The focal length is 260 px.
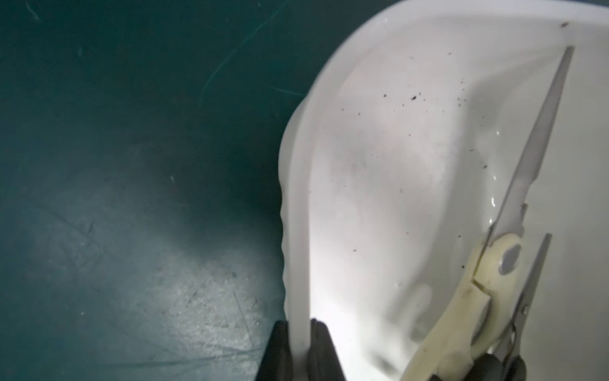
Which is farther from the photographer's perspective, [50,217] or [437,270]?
[437,270]

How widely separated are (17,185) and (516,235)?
0.245 meters

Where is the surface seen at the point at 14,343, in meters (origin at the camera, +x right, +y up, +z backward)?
(-0.124, -0.061, -0.111)

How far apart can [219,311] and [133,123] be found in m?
0.092

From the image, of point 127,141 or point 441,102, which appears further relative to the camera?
point 441,102

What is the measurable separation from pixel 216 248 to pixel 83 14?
0.102 m

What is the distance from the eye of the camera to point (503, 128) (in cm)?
14.6

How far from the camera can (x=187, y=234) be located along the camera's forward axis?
0.405 feet

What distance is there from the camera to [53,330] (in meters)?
0.114

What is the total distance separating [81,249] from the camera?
0.368ft

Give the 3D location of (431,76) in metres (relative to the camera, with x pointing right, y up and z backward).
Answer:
(0.062, 0.052, -0.129)

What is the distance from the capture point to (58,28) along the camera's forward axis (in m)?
0.097

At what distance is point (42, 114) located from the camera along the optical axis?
0.100 m

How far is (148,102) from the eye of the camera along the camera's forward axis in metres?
0.109

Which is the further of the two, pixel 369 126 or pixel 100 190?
pixel 369 126

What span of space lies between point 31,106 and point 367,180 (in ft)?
0.472

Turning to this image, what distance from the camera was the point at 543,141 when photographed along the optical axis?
5.53 inches

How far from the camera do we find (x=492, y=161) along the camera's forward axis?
0.505 feet

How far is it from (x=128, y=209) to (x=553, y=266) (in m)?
0.219

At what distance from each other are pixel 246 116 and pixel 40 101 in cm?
7.7

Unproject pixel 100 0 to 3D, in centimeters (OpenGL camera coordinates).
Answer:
(-7.7, 6.7, -9.9)
